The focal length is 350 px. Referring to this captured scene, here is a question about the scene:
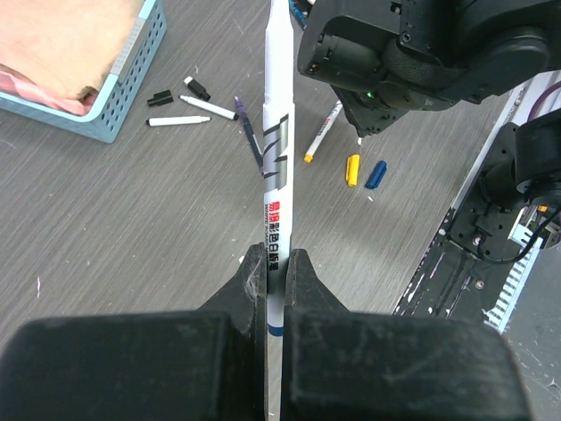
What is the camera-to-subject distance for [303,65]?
9.46 inches

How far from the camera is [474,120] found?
49.9cm

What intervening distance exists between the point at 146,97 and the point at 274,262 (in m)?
0.419

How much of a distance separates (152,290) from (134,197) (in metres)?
0.118

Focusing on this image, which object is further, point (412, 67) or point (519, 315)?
point (519, 315)

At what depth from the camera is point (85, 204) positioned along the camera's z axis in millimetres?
431

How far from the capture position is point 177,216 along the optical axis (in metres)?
0.436

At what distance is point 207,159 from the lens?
0.456m

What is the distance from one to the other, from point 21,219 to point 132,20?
10.96 inches

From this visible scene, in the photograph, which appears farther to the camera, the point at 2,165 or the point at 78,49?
the point at 2,165

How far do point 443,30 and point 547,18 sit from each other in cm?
5.9

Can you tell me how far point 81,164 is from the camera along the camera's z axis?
44.2 centimetres

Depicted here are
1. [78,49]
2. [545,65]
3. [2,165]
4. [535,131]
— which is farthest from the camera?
[2,165]

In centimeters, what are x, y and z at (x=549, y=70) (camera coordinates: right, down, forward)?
(15.5, -8.1, 19.9)

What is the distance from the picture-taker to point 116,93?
412mm

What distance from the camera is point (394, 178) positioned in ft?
1.539

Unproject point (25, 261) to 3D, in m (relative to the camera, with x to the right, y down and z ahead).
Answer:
(-0.304, 0.061, 0.410)
